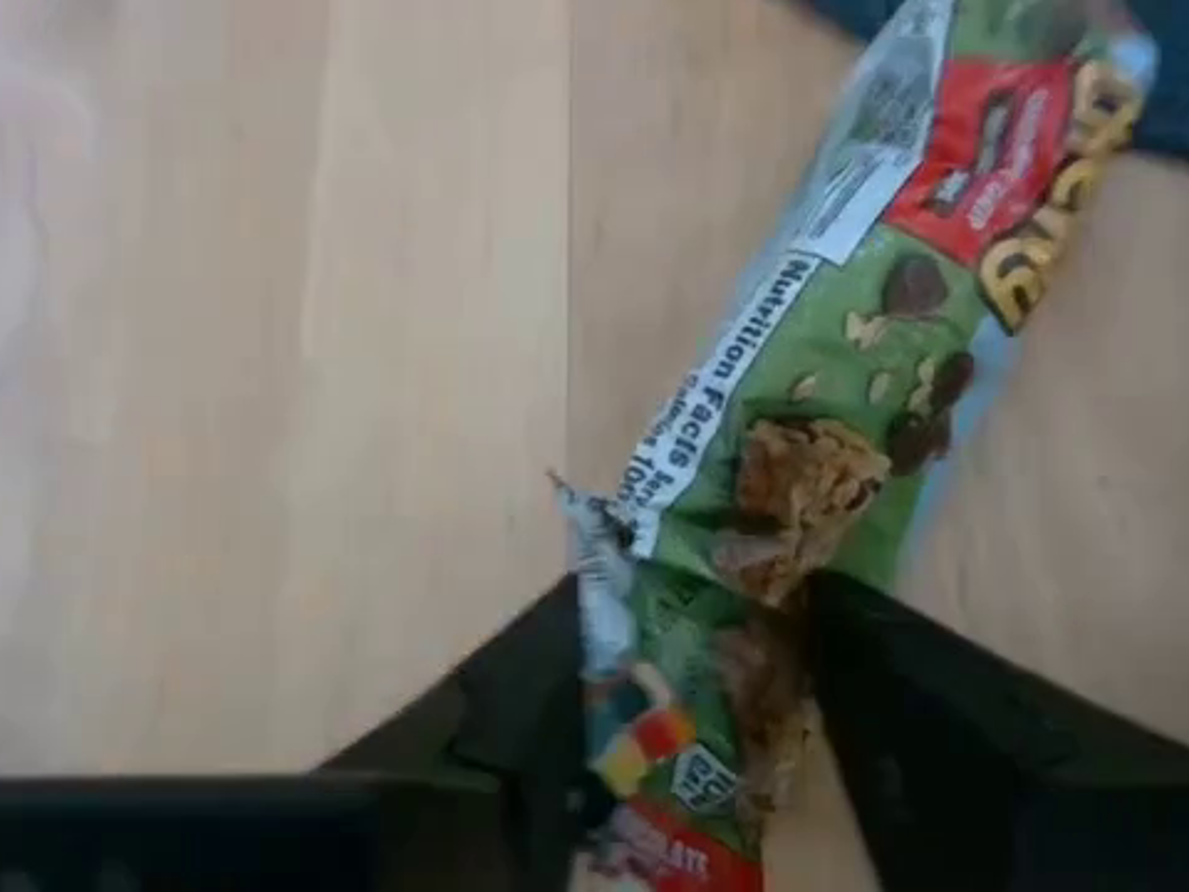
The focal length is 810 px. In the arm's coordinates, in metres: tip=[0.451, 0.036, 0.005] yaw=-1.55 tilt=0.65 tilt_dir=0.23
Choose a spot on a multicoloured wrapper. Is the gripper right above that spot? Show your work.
Multicoloured wrapper: pixel (779, 486)
Spot straight below the gripper: (697, 594)
Gap right in the image ~ 0.011 m
Gap up in the image ~ 0.010 m
Image right, in the arm's axes = (cos(yaw), sin(yaw)) = (cos(-1.55), sin(-1.55)) = (0.021, -1.000)
Image up, in the arm's axes = (-sin(yaw), cos(yaw)) = (1.000, 0.021)
Move = gap right * image right + gap up * image up = 0.011 * (0.021, -1.000) + 0.010 * (1.000, 0.021) = (0.010, -0.011) m
Goal = tip + move = (0.451, 0.036) + (0.010, -0.011) = (0.461, 0.025) m
Distance to move = sqrt(0.010**2 + (-0.011)**2) = 0.015 m
Lined up (within 0.02 m)? 0.015 < 0.02, so yes
